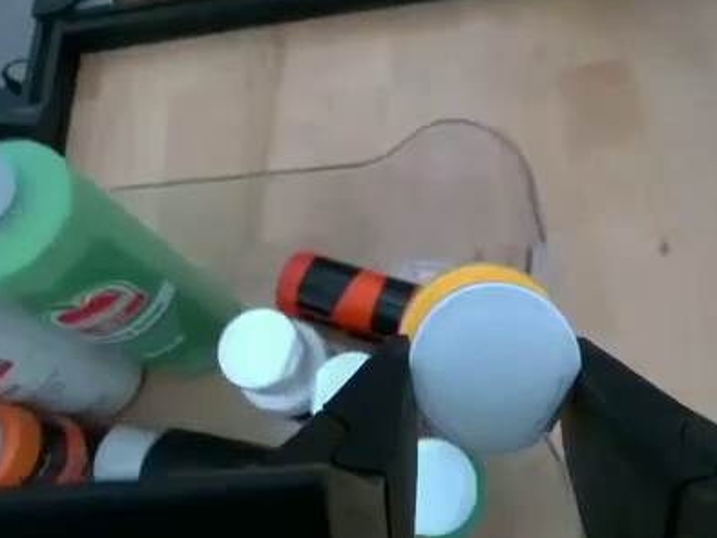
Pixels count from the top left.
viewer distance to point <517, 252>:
290 mm
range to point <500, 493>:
253 mm
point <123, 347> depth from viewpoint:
239 mm
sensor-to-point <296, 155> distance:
335 mm
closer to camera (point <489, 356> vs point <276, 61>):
point <489, 356>
